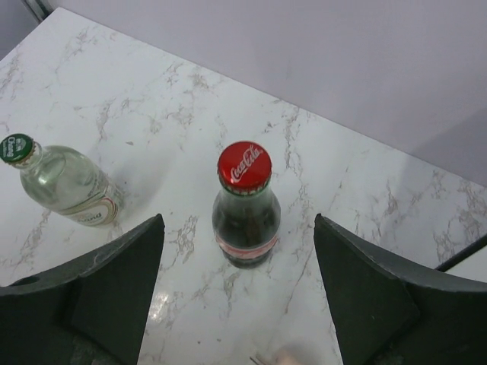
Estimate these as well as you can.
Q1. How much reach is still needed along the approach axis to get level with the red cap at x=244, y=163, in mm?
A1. 22 mm

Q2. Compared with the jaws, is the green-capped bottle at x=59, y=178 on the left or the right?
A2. Left

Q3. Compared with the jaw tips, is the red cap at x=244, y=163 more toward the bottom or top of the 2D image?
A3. Top

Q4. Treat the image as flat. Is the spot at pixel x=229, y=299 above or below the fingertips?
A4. Below

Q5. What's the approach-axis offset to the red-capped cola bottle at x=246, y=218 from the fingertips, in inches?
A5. 1 in

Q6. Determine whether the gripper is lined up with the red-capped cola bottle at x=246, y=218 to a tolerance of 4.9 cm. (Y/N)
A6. Y

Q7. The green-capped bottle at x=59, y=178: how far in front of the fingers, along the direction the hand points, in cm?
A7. 10 cm

